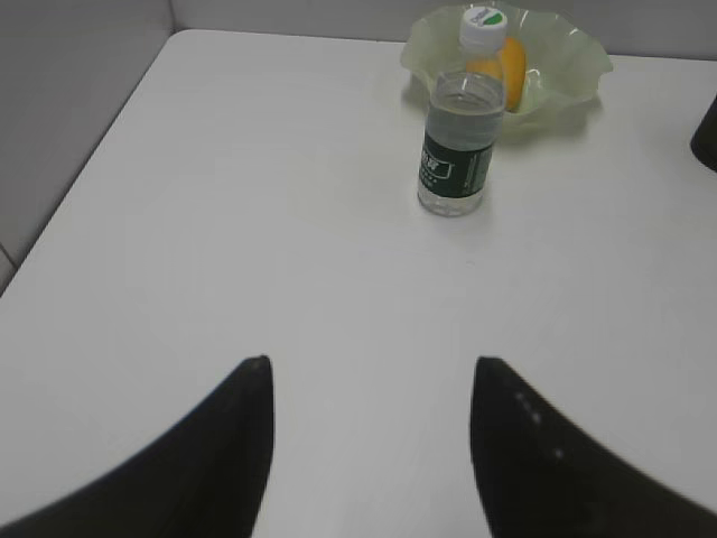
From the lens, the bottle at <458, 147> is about forty-three centimetres away.
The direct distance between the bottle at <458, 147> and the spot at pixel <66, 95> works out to thirty-five centimetres.
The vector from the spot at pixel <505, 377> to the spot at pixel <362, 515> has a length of twenty-five centimetres.
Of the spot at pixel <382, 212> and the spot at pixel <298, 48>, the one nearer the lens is the spot at pixel <382, 212>.
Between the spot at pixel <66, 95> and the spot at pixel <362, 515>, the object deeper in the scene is the spot at pixel <66, 95>.
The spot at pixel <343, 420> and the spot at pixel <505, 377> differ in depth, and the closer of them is the spot at pixel <505, 377>.
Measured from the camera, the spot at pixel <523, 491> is nine centimetres away.
